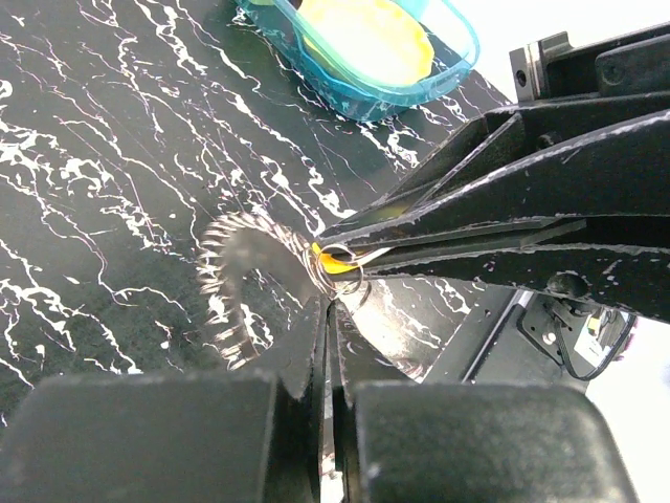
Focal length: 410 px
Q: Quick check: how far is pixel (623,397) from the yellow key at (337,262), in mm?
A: Around 510 millimeters.
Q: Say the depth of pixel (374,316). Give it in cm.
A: Around 42.1 centimeters.
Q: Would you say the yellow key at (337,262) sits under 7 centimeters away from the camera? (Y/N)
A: N.
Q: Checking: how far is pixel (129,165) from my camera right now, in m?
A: Around 0.404 meters.
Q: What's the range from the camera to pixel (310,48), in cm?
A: Around 49.3 centimeters.
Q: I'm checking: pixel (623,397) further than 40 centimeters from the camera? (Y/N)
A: Y.
